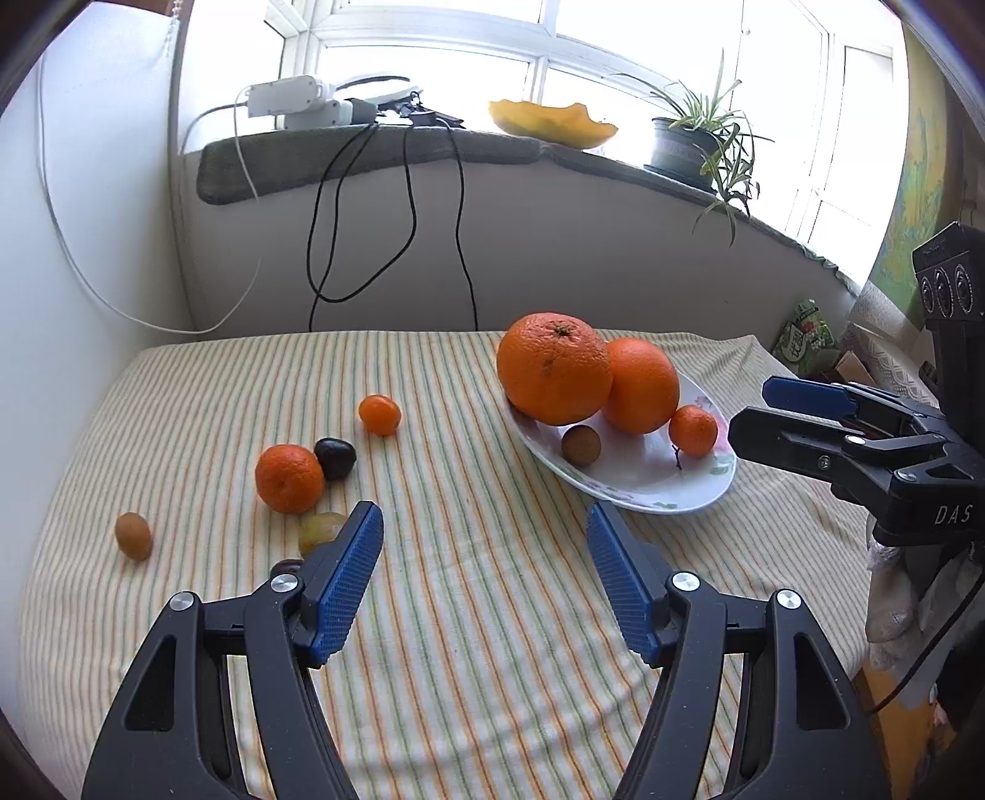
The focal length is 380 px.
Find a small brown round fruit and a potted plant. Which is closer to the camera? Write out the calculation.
Small brown round fruit: at (579, 442), depth: about 23.2 cm
Potted plant: at (706, 145), depth: about 39.4 cm
Depths: 23.2 < 39.4
Closer: small brown round fruit
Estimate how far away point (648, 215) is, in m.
0.47
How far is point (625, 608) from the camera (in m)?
0.08
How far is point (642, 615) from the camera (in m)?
0.07
